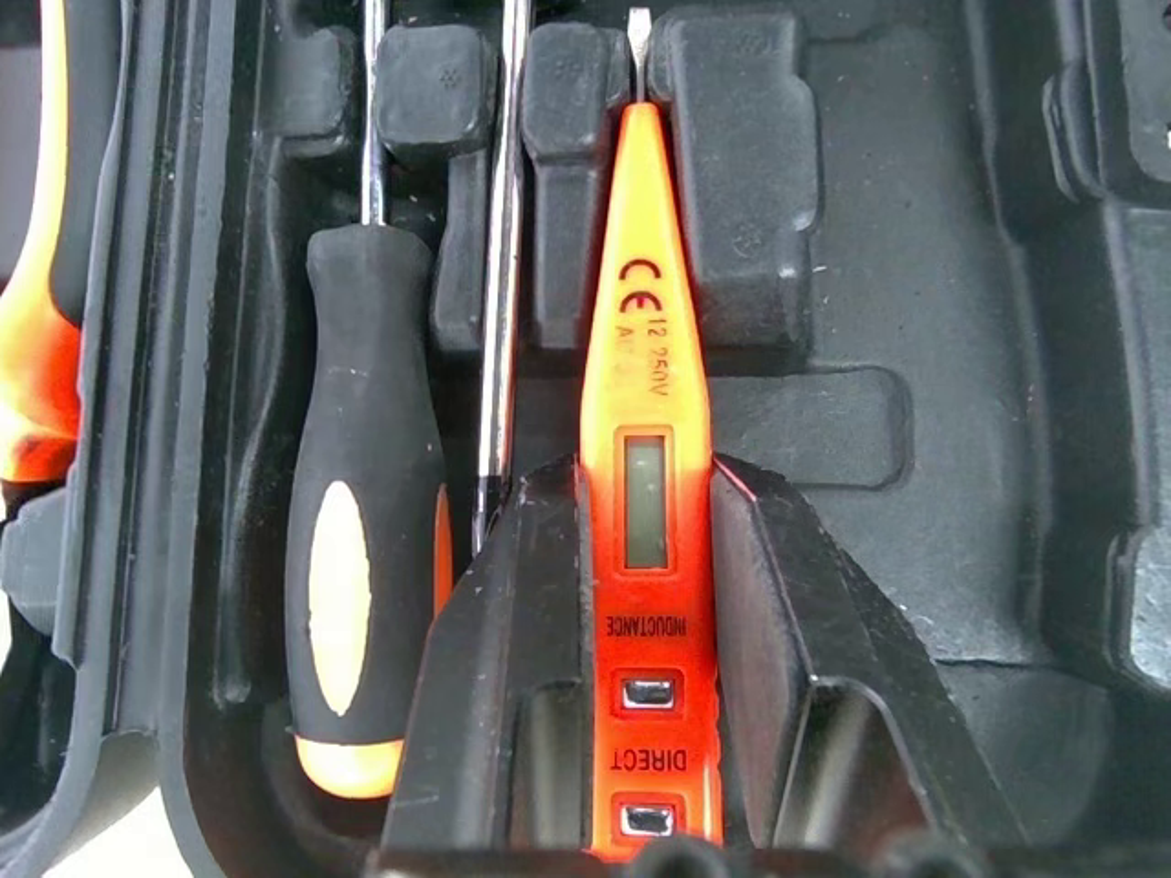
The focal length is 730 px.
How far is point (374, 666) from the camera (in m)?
0.098
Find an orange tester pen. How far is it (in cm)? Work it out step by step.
Pixel: (644, 458)
Opposite edges: (581, 435), (708, 432)
Size in the image = √((708 - 581)² + (435 - 432)²) = 127 px
Real size ≈ 1.6 cm
Distance from the camera = focal length × real size / size in the image = 730 × 1.6 / 127 = 9.2 cm
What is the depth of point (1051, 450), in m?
0.103
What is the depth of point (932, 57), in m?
0.112
